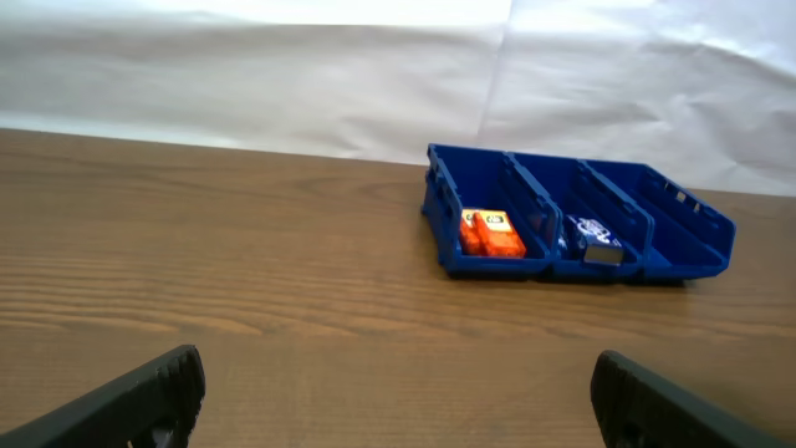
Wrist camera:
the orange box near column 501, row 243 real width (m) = 0.040
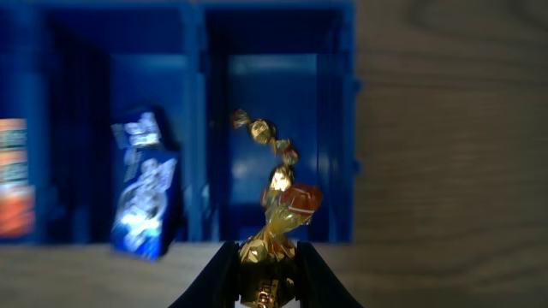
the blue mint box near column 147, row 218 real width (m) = 0.043
